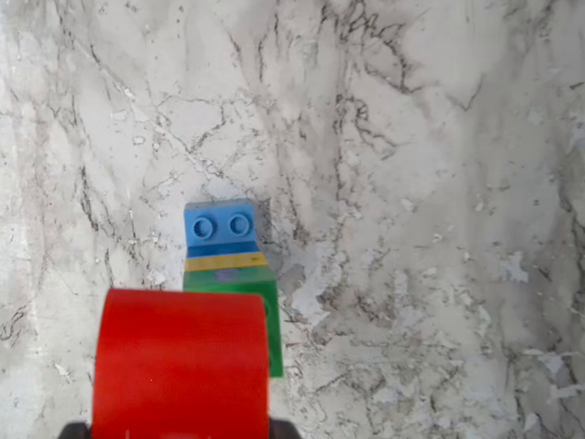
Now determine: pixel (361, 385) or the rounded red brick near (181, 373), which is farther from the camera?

pixel (361, 385)

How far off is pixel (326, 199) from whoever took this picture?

about 24.1 cm

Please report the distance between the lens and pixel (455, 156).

about 25.0 cm

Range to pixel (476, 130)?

about 25.0 cm

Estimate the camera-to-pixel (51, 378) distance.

about 22.7 cm

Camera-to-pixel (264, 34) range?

about 22.4 cm

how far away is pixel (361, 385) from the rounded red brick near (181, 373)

about 19.0 cm

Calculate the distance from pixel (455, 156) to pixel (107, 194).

about 16.7 cm

